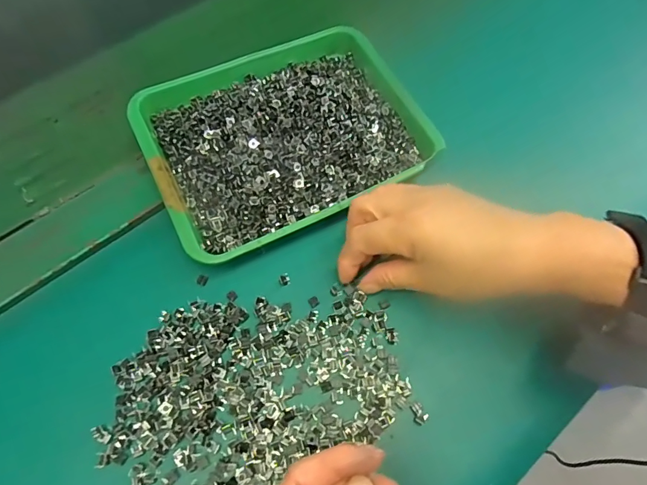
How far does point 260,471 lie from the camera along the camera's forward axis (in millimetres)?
257

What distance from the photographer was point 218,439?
267 millimetres

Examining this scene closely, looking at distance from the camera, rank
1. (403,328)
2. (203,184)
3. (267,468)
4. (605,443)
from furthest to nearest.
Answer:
(605,443) > (203,184) > (403,328) > (267,468)

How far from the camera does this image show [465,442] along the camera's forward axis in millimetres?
268

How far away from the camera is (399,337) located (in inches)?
11.57

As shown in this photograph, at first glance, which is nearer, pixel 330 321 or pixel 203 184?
pixel 330 321

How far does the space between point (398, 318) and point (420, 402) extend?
55 millimetres

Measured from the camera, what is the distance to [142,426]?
0.27 m

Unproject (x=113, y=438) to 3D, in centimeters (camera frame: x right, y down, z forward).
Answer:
(-12.8, 12.0, 26.7)

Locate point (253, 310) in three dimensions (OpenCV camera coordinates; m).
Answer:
(-0.049, 0.048, 0.307)

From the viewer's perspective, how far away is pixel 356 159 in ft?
1.14

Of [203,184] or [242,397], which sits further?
[203,184]

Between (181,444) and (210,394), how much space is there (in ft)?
0.10

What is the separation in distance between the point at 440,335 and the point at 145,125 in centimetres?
27.0

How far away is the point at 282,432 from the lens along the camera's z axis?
0.27 metres

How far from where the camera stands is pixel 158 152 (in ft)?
1.09

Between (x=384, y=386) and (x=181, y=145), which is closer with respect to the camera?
(x=384, y=386)

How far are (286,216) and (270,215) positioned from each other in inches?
0.48

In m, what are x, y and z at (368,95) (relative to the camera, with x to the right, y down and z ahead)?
(0.039, -0.128, 0.380)

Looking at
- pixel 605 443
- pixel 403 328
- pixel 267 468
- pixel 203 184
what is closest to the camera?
pixel 267 468

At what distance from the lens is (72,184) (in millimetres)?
363

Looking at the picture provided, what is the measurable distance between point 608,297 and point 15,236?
1.302 ft

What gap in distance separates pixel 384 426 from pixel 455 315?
8.7cm
